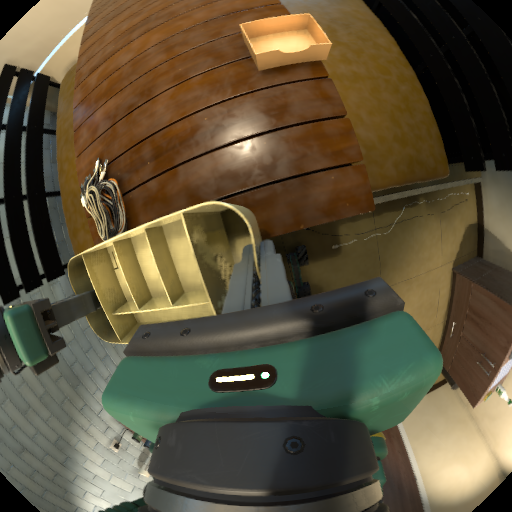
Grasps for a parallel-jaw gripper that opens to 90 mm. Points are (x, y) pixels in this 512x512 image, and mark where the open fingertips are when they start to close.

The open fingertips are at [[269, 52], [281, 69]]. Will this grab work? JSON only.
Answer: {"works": false, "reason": "off_balance"}

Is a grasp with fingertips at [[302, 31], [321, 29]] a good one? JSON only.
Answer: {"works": true}

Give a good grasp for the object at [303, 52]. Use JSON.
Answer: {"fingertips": [[306, 41], [326, 32]]}

